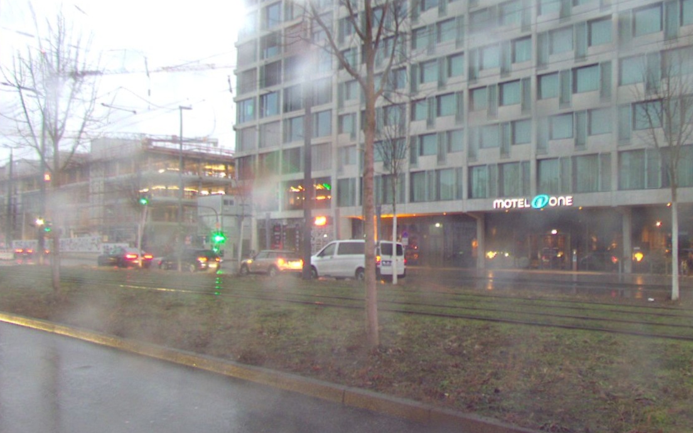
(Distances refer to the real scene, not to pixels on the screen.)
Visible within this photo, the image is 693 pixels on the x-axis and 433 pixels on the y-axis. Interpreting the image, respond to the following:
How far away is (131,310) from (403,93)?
28.0ft

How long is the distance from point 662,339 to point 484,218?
3899 cm

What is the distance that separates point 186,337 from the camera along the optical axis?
9242mm

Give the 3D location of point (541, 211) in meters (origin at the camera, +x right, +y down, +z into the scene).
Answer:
(13.63, -0.33, 42.40)

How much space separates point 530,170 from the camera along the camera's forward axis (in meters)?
41.5

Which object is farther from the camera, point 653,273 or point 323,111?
point 323,111

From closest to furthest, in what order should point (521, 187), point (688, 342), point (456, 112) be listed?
point (688, 342) < point (521, 187) < point (456, 112)

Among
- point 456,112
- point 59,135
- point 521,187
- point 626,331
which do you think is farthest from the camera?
point 456,112

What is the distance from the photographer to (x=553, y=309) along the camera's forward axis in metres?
12.7

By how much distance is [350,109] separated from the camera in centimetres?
5525

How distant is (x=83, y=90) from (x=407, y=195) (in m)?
35.9

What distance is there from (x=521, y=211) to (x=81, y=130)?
33.2m

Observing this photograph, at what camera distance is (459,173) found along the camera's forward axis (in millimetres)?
45973

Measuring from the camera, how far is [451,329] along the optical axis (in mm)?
9395

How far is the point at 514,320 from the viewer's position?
1052cm

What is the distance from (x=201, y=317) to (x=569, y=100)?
3364cm

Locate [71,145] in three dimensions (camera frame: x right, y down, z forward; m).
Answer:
(-6.35, -1.61, 15.49)

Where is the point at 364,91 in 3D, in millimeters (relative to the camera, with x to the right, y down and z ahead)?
(243, -1501, 7773)

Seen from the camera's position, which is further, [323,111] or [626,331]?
[323,111]

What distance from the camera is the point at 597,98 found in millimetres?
38236

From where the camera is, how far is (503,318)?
1079cm

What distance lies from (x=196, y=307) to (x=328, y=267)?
45.6ft
